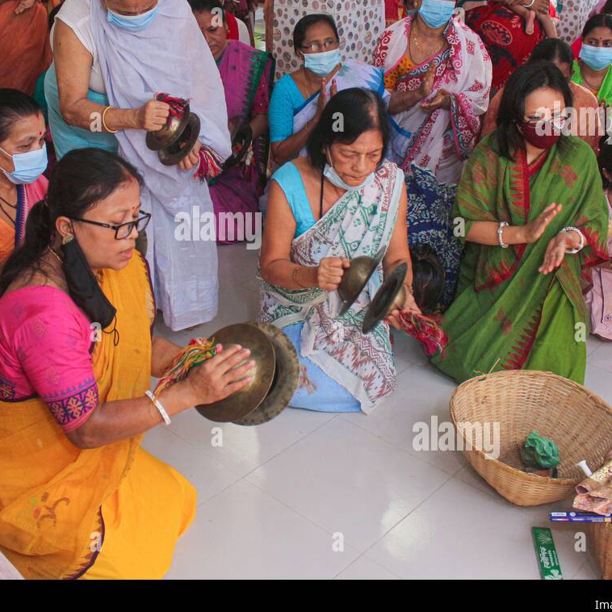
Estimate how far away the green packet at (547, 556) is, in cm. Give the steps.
Opposite edges: (540, 526), (552, 580)
Actual size ≈ 17.0 cm
Apparent size = sqrt((552 - 540)^2 + (580 - 526)^2) = 55 px
Focal length ≈ 830 px
Distance = focal length * actual size / apparent size = 830 * 17.0 / 55 = 256.5 cm
